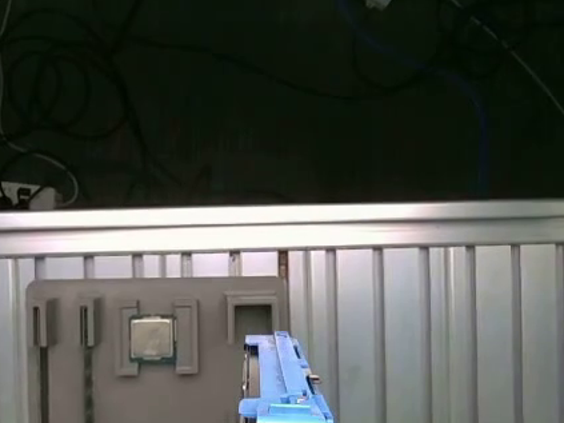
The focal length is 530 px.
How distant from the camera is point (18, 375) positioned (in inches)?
16.10

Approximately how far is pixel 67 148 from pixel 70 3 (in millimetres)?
347

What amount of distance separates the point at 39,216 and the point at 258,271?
18.4 centimetres

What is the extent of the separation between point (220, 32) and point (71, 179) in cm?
50.2

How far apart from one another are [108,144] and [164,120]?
5.73 inches

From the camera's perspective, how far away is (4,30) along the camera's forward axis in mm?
1252

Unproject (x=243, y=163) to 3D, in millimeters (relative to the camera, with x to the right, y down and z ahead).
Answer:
(-94, -114, 1284)

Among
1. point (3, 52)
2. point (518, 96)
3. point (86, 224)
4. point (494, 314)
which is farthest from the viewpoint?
point (518, 96)

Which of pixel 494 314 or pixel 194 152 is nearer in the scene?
pixel 494 314

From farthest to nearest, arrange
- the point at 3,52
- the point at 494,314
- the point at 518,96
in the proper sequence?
the point at 518,96 > the point at 3,52 > the point at 494,314

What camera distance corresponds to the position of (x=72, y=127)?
1.251 meters

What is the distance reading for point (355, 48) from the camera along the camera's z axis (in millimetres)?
1327

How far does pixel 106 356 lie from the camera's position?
1.330ft

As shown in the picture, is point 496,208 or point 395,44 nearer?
point 496,208

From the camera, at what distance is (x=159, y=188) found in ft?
4.134

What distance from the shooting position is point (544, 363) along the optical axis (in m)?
0.457

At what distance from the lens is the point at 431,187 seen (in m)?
1.334

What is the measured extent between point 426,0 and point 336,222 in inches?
42.84

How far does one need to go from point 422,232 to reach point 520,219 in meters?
0.087

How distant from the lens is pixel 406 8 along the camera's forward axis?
134.3 centimetres

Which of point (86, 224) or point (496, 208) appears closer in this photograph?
point (86, 224)

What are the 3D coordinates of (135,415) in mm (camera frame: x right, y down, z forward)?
(-118, 164, 406)

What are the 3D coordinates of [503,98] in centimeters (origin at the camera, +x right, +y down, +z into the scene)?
(55.0, -28.0, 136.1)
